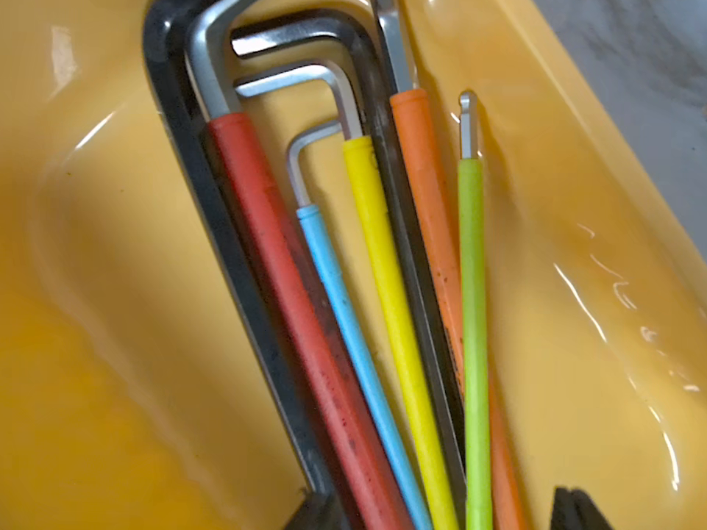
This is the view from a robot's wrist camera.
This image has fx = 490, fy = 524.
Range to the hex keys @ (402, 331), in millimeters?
157 millimeters
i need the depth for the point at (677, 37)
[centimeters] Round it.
14 centimeters
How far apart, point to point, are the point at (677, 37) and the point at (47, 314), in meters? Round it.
0.21 meters
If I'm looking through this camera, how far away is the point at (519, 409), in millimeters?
160 millimeters
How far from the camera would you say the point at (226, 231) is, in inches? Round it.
6 inches
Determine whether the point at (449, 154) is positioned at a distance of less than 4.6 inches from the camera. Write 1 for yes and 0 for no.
0
